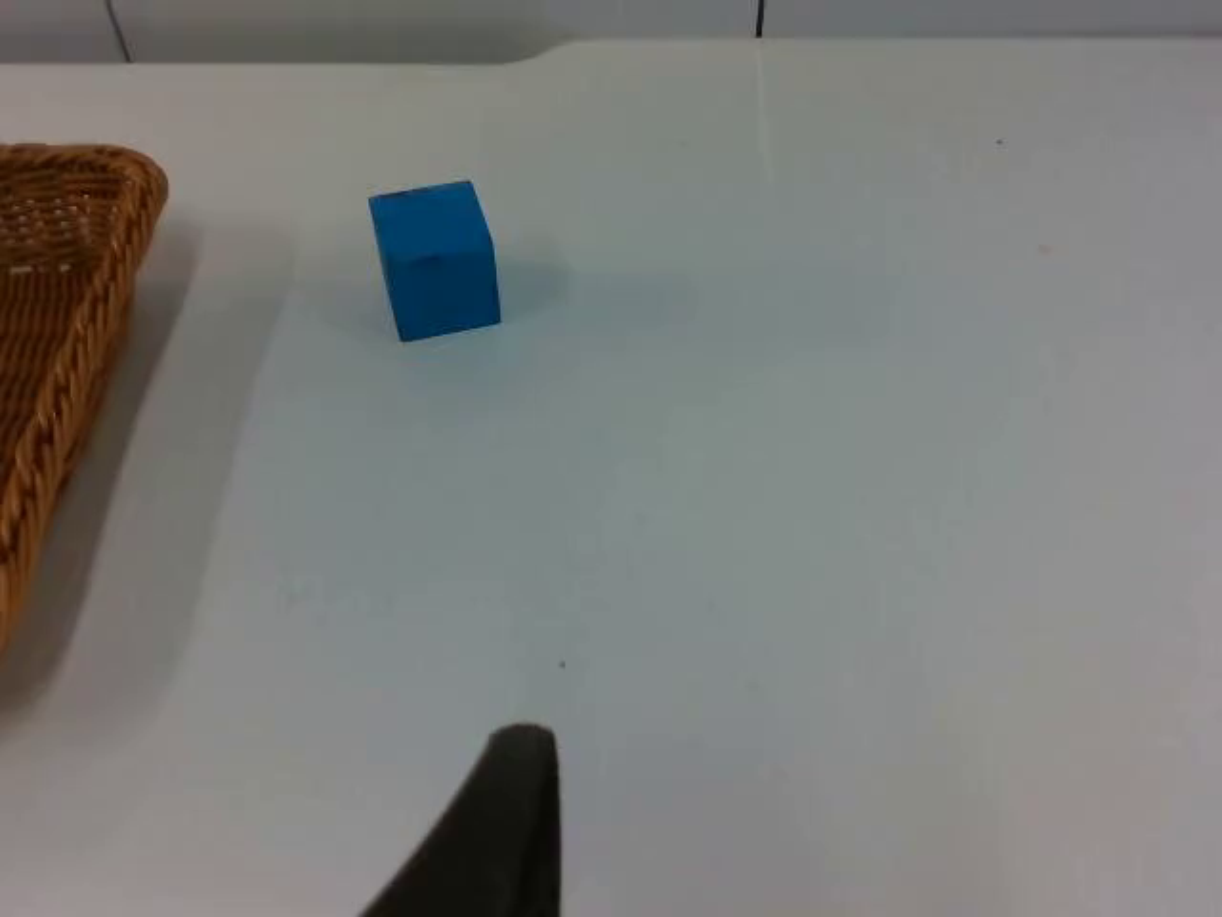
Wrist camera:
In this photo, with respect to the blue cube at pixel 434,239, does the basket at pixel 79,205 appear left or right?
A: right
B: left
B
Based on the image, is the blue cube at pixel 434,239 more than 8.7 cm across?
A: No
B: Yes
A
